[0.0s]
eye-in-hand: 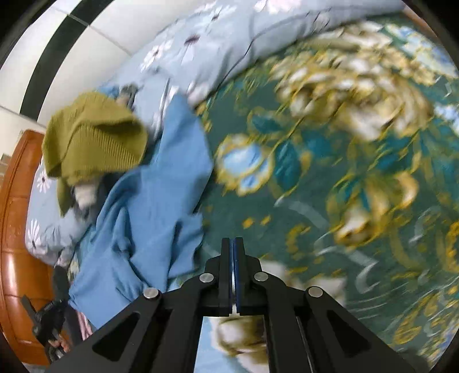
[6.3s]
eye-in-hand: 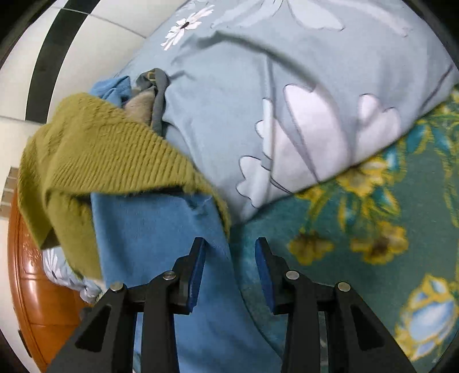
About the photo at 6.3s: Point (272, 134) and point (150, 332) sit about 12.7 centimeters from each other.
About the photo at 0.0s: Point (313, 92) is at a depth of 19.3 centimeters.
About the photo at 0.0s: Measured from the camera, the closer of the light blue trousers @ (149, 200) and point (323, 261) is point (323, 261).
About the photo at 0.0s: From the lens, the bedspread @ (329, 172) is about 16.8 centimeters away.
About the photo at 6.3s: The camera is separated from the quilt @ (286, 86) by 9.9 centimeters.
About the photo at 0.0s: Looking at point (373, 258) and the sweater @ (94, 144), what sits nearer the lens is point (373, 258).
